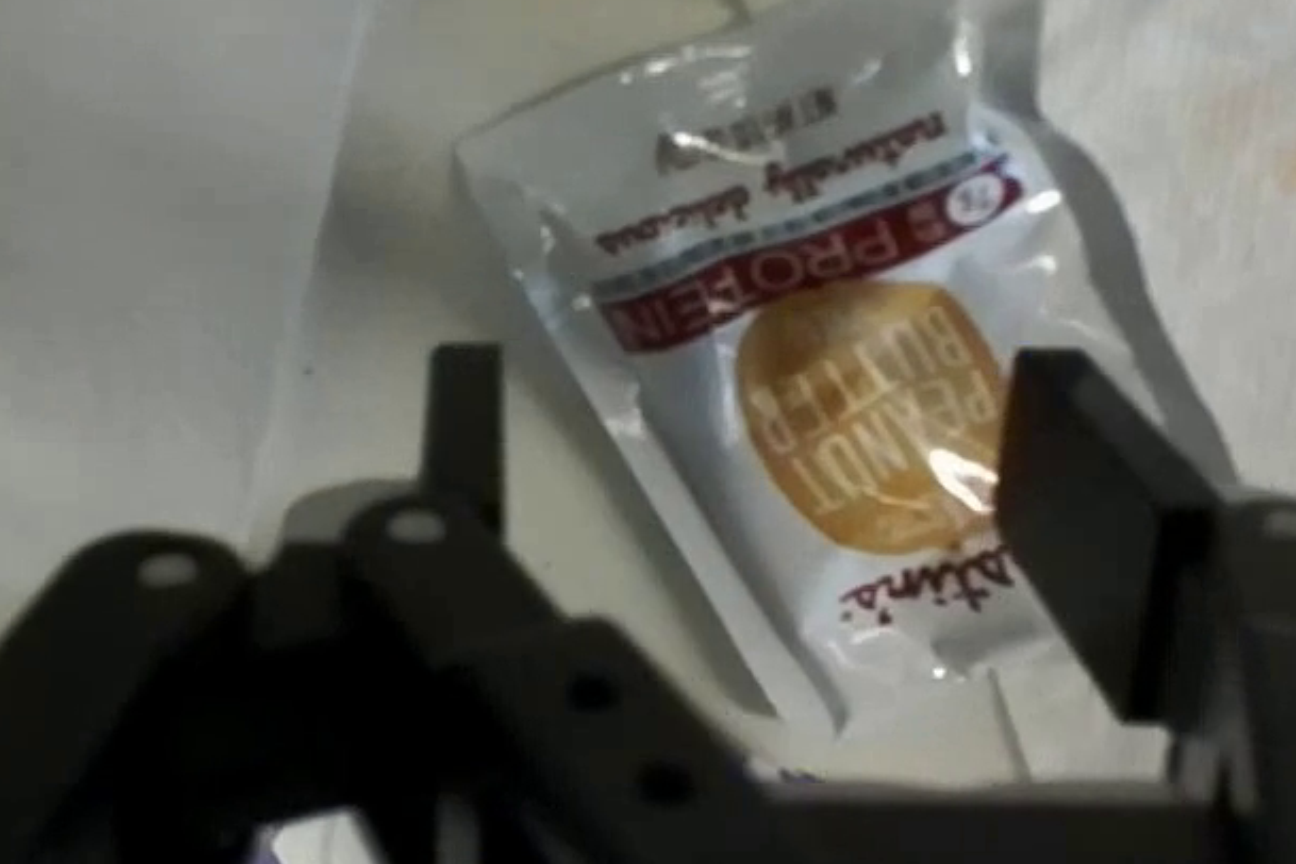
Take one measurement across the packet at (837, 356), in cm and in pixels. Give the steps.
True span ~ 6.5 cm
Edges: (616, 444), (1083, 260)
Span in pixels = sqrt((1083 - 616)**2 + (444 - 260)**2) = 502 px
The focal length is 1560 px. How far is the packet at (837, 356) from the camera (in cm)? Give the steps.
Depth = focal length * true span / span in pixels = 1560 * 6.5 / 502 = 20.2 cm
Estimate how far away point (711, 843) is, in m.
0.082
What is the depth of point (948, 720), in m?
0.228
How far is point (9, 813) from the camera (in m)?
0.092
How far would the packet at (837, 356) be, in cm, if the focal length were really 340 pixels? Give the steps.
Depth = focal length * true span / span in pixels = 340 * 6.5 / 502 = 4.4 cm
